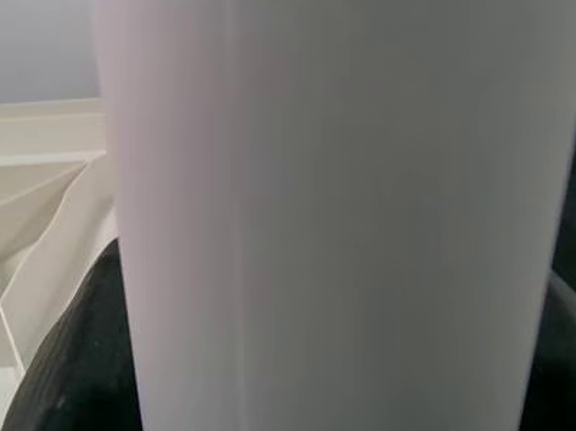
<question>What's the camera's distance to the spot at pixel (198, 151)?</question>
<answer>53 mm</answer>
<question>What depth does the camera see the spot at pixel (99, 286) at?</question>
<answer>72 mm</answer>
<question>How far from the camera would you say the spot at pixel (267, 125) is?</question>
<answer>51 mm</answer>
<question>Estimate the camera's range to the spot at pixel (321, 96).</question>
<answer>50 mm</answer>
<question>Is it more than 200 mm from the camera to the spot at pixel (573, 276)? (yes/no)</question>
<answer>yes</answer>
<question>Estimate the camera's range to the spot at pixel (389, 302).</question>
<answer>58 mm</answer>
